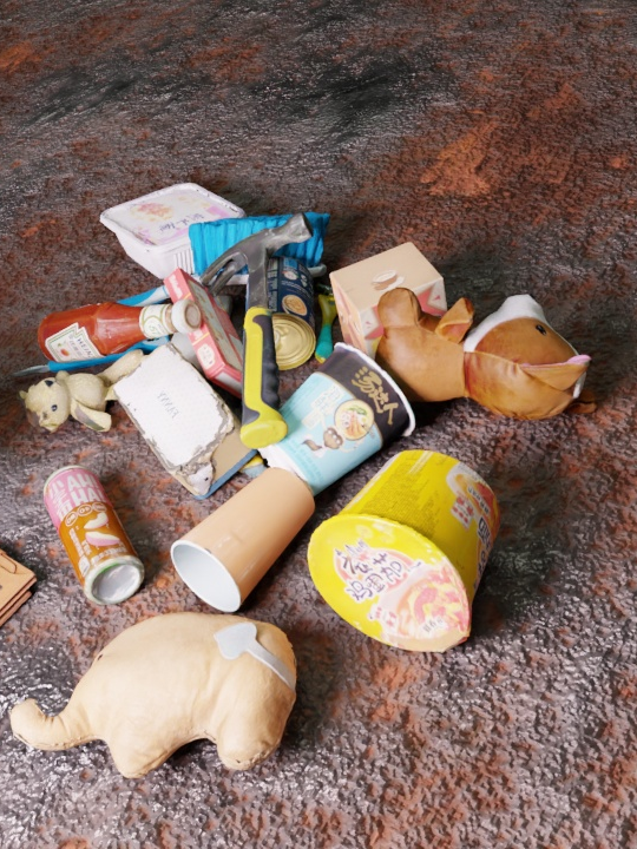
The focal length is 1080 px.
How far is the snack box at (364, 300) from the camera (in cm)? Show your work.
Edges: (339, 319), (443, 278)
Real size parallel to the image plane ≈ 11.4 cm
Apparent size = √((443 - 339)² + (319 - 278)²) = 112 px
Depth = focal length × real size / apparent size = 1080 × 11.4 / 112 = 109.9 cm
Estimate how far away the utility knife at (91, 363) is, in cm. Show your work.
Edges: (12, 376), (167, 342)
Real size parallel to the image plane ≈ 18.1 cm
Apparent size = √((167 - 12)² + (376 - 342)²) = 159 px
Depth = focal length × real size / apparent size = 1080 × 18.1 / 159 = 122.9 cm
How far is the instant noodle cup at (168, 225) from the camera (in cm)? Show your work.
Edges: (201, 186), (136, 263)
Real size parallel to the image plane ≈ 12.4 cm
Apparent size = √((201 - 136)² + (263 - 186)²) = 101 px
Depth = focal length × real size / apparent size = 1080 × 12.4 / 101 = 132.6 cm
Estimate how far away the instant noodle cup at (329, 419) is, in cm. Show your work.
Edges: (369, 356), (270, 467)
Real size parallel to the image plane ≈ 13.8 cm
Apparent size = √((369 - 270)² + (467 - 356)²) = 149 px
Depth = focal length × real size / apparent size = 1080 × 13.8 / 149 = 100.0 cm
